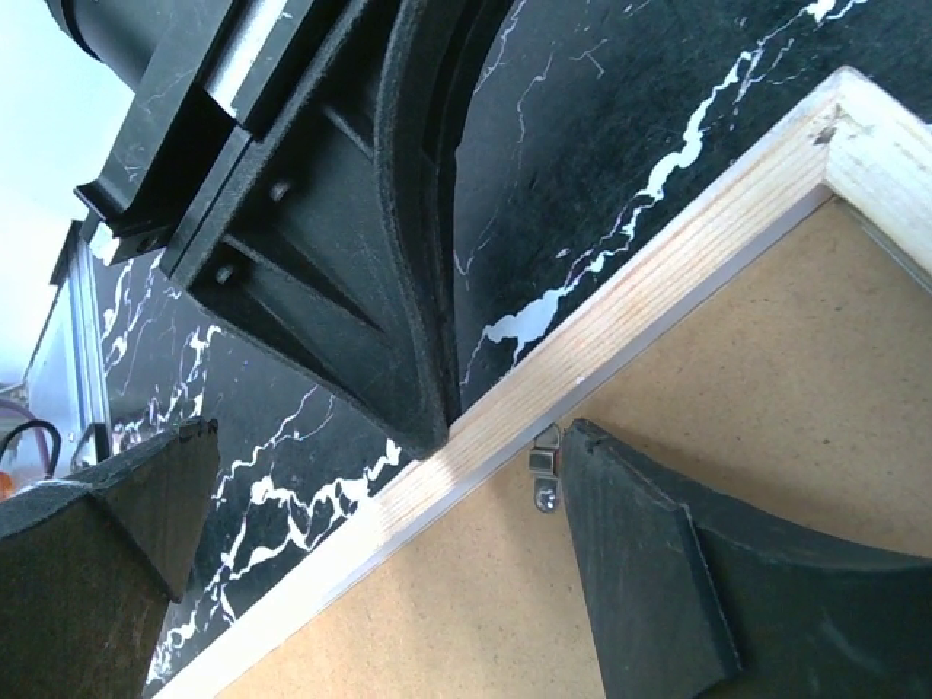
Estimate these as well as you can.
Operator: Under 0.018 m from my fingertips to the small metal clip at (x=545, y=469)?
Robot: no
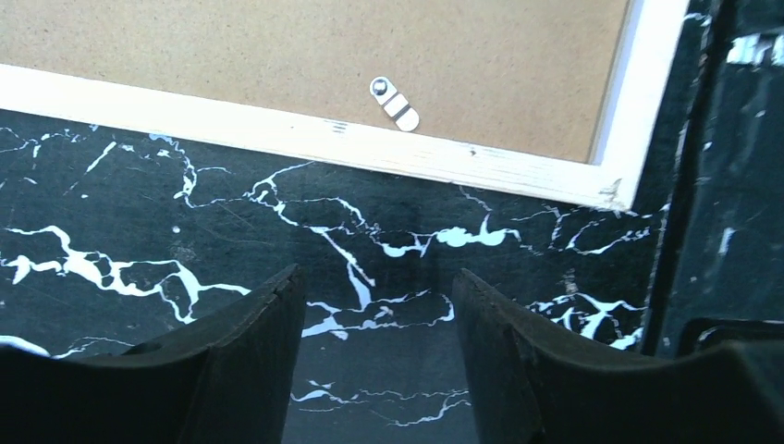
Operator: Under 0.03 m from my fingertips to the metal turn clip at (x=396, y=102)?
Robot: no
